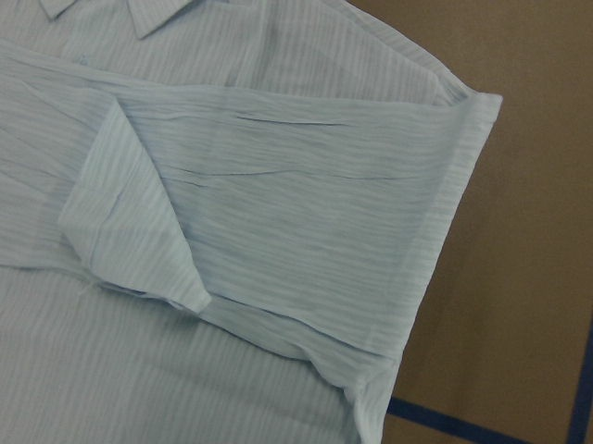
What's the range from the camera to point (272, 337)? (Unit: inches) 10.1
What's the range from the camera to point (216, 38)? (Unit: inches) 11.7
What's the range from the camera to point (309, 166)? (Unit: inches) 10.9
What's the range from the camera to point (43, 322)? (Unit: inches) 10.5
